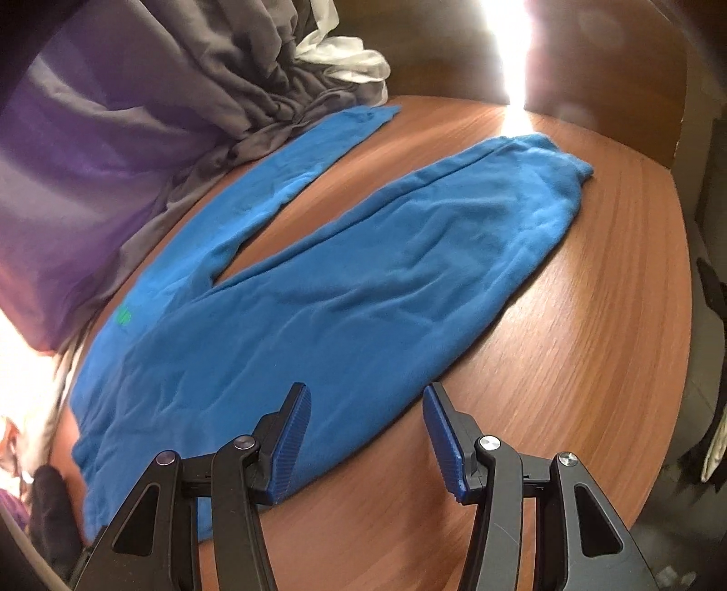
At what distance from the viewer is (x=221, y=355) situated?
7.20 inches

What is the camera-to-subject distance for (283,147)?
390 mm

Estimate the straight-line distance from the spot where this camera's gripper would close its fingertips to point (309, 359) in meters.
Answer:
0.048

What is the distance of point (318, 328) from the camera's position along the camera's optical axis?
17.3cm

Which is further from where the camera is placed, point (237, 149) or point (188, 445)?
point (237, 149)

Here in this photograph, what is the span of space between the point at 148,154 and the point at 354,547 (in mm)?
524

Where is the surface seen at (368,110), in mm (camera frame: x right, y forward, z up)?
(12, 363, 317)

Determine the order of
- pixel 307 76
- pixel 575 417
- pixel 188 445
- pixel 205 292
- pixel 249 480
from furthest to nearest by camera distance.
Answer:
pixel 307 76, pixel 205 292, pixel 188 445, pixel 575 417, pixel 249 480

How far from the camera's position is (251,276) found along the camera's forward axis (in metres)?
0.217

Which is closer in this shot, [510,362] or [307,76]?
[510,362]

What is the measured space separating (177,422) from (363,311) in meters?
0.155

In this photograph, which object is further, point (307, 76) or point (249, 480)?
point (307, 76)

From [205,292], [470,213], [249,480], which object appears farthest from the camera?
[205,292]

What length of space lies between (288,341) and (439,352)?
92 millimetres

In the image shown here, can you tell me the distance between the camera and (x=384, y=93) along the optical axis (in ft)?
1.228

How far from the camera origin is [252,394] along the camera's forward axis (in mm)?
159

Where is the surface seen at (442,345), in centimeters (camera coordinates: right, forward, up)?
(4.4, 14.5, -1.9)

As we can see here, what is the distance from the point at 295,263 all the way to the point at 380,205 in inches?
3.37

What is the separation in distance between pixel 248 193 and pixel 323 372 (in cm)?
27.0

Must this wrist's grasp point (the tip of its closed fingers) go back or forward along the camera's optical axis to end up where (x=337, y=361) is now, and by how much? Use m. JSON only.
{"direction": "forward", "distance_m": 0.030}

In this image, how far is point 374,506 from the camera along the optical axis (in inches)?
4.49

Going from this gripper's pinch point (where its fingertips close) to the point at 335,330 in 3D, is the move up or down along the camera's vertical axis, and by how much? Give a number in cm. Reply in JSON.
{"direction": "up", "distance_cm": 2.5}

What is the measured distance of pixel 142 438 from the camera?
0.509ft

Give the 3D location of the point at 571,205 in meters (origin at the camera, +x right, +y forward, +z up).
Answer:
(0.171, 0.168, 0.085)

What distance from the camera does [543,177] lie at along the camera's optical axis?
0.631 ft

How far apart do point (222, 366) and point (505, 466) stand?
180mm

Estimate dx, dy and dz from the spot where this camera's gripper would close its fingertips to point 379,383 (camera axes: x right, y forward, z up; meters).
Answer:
(0.009, 0.016, -0.002)
